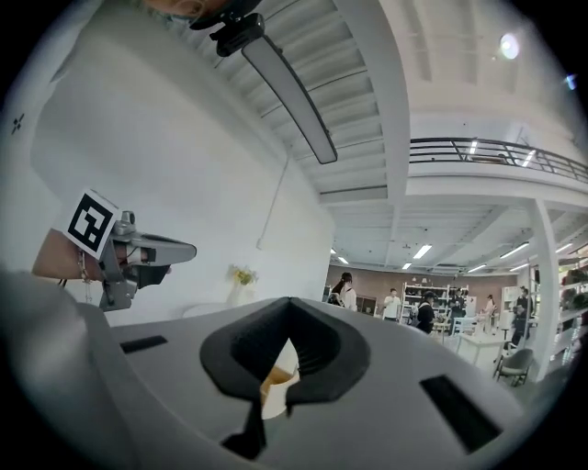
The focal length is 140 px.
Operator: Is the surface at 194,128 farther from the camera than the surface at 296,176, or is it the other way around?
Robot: The surface at 296,176, I'd say.
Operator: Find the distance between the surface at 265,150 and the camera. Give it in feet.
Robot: The surface at 265,150 sits about 4.5 ft away.
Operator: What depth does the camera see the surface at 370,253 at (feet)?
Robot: I'd say 16.2 ft.
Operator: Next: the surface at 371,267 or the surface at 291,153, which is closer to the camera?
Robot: The surface at 291,153, by the look of it.
